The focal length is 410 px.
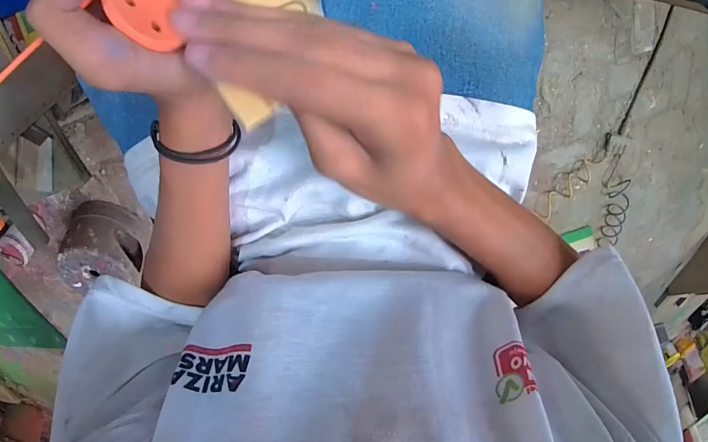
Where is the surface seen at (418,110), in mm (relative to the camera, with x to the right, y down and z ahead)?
(24, -40, 147)

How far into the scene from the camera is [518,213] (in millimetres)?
266

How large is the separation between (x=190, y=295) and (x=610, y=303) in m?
0.299

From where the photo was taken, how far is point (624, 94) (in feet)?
3.201

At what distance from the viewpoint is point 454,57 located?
27.5 centimetres

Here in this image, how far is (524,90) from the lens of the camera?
304 millimetres

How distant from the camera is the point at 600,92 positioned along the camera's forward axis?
967mm

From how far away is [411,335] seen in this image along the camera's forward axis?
0.229m

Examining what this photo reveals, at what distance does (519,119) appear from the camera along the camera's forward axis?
309mm

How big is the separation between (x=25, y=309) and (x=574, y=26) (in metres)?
1.154

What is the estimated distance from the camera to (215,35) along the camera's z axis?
125 millimetres

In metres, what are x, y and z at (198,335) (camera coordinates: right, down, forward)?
(-0.093, 0.073, 0.235)

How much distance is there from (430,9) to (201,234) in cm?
21.5

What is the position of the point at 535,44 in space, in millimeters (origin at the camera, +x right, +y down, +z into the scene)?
(157, -139, 297)

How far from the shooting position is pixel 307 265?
295mm
